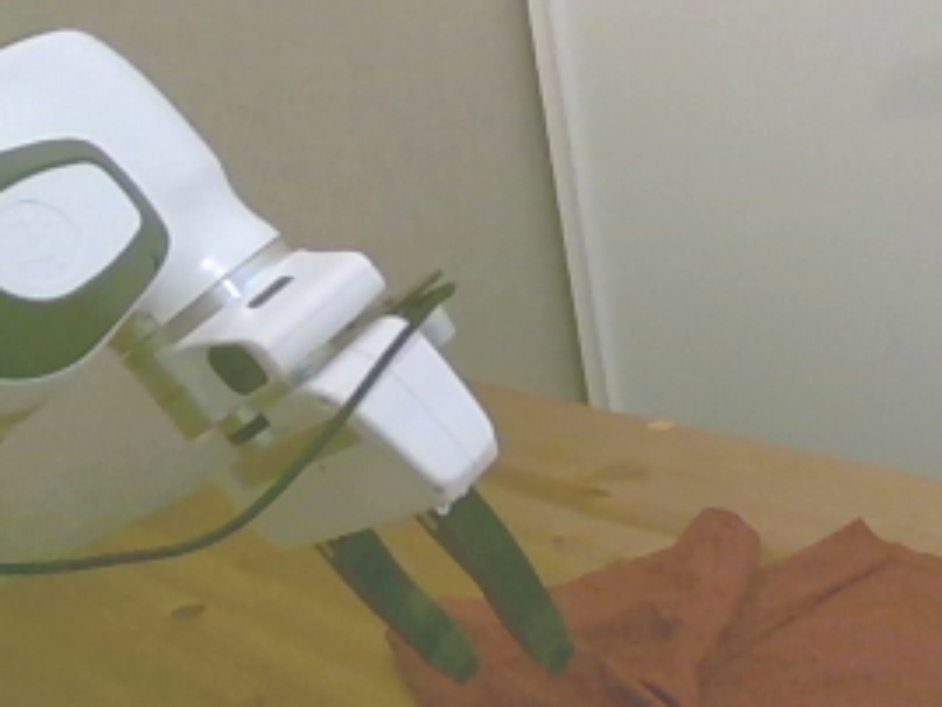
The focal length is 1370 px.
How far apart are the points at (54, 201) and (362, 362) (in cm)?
13.1
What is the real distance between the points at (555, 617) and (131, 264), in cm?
24.4
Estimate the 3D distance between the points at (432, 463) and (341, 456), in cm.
6.1
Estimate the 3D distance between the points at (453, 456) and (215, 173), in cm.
17.1
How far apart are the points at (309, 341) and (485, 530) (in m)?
0.119
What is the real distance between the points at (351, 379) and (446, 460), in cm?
5.0
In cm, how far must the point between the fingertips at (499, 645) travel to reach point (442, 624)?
4.3
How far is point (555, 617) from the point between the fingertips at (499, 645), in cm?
4.9
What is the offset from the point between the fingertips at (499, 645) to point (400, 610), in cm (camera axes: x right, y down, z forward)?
-5.0, -1.1, 1.9
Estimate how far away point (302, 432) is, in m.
0.606
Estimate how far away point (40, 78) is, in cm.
56.7
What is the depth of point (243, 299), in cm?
58.5
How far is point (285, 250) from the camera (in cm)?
61.6
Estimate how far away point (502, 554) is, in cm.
60.6
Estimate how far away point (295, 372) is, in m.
0.556
